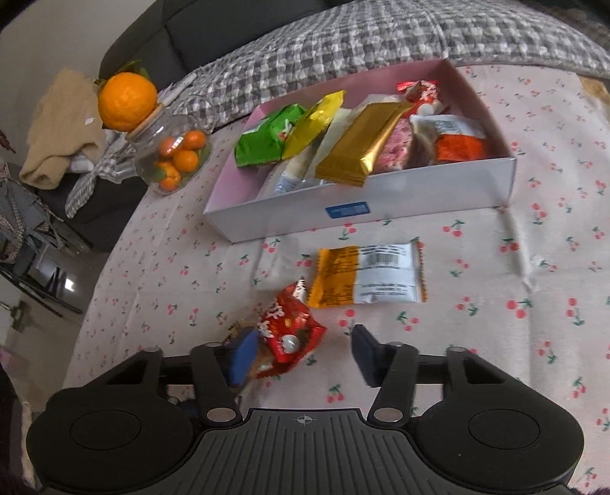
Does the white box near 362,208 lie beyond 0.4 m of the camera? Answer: No
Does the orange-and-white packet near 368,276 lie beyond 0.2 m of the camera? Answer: No
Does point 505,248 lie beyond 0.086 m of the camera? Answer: Yes
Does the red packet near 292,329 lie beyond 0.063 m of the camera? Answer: Yes
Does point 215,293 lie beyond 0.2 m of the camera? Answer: Yes
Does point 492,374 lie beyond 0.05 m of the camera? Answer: Yes
